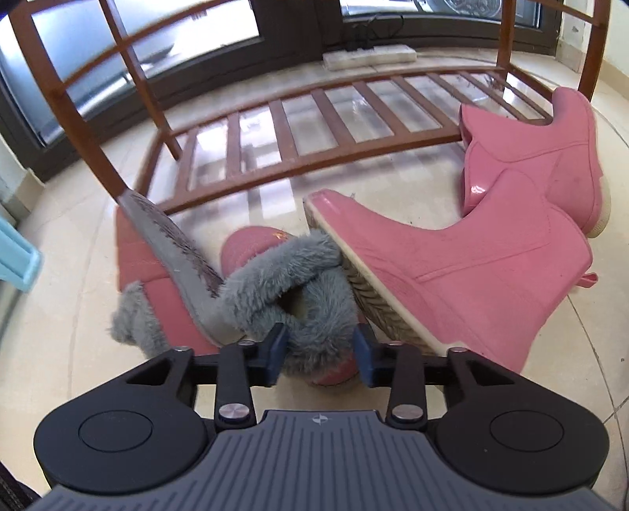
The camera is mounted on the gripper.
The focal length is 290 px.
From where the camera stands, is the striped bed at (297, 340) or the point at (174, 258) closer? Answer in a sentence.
There isn't a striped bed in this view.
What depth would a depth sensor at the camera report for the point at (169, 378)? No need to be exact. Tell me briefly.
Maybe 7 centimetres.
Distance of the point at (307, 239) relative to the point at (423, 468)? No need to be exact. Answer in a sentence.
I get 16 centimetres.
